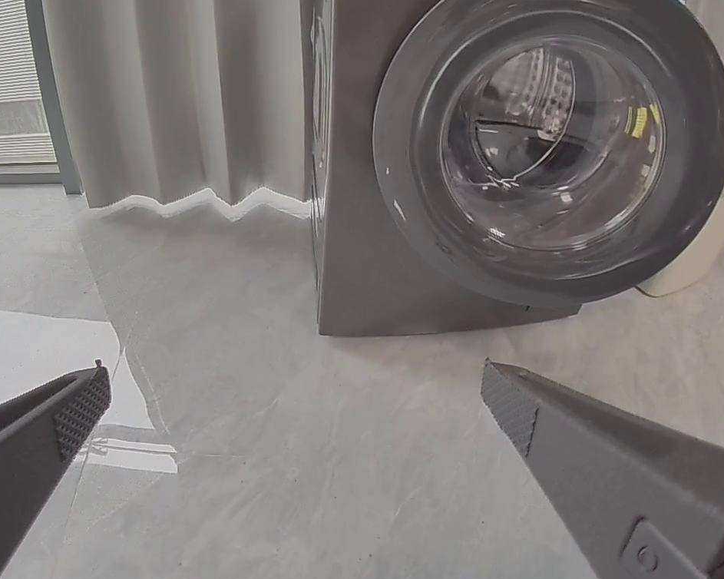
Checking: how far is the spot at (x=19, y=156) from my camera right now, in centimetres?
111.5
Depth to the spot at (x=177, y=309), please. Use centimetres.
83.9
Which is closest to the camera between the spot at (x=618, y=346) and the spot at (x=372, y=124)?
spot at (x=372, y=124)
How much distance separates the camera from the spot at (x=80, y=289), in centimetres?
83.1
